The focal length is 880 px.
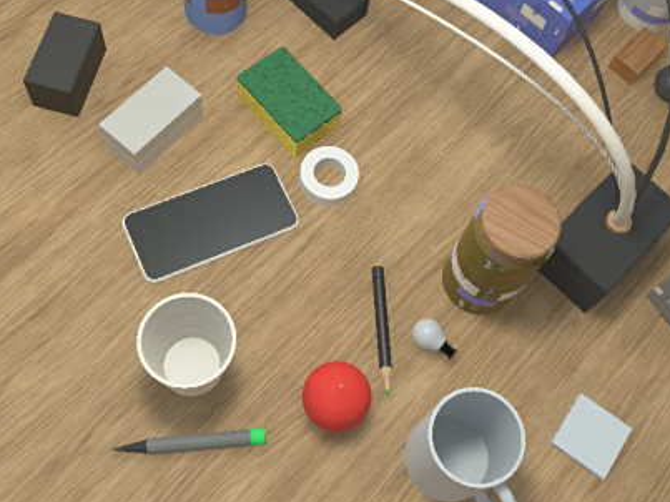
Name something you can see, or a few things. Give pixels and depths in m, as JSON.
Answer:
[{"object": "jar", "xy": [501, 248], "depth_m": 0.708}, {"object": "marker", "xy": [197, 442], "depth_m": 0.765}, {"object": "block", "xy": [152, 120], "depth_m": 0.841}]

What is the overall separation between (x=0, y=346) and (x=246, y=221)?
0.246 metres

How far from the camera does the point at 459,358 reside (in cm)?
83.0

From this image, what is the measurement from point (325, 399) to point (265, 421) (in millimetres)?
73

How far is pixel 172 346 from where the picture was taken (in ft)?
2.636

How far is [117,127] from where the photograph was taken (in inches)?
32.85

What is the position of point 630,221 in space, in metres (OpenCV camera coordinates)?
(0.278, -0.027, 0.823)

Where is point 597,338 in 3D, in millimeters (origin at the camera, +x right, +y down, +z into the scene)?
(254, 84, 850)

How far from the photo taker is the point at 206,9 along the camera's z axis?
0.887 m

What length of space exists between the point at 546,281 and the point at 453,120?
0.643 ft

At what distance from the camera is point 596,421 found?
2.662ft

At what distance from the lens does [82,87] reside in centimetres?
86.8

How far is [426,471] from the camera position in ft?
2.378

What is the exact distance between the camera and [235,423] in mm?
788
